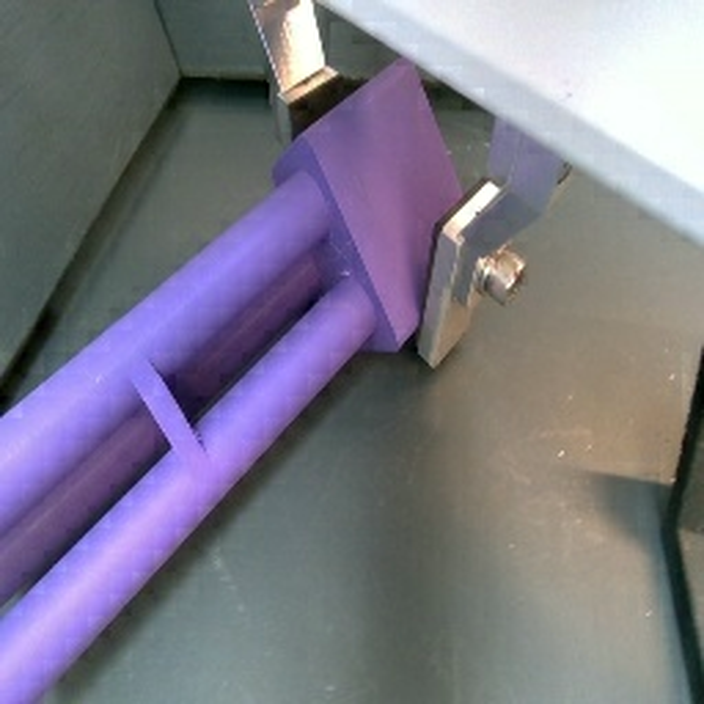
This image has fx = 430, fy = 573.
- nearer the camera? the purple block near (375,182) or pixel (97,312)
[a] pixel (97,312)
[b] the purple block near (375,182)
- [b] the purple block near (375,182)
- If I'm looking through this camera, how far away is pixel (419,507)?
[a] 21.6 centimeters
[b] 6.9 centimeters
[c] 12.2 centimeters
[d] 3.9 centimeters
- [c] 12.2 centimeters
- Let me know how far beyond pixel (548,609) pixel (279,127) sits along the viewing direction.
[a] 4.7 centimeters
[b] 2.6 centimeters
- [a] 4.7 centimeters
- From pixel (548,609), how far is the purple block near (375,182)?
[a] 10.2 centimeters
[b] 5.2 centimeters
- [a] 10.2 centimeters
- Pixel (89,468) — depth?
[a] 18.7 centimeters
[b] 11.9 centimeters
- [b] 11.9 centimeters
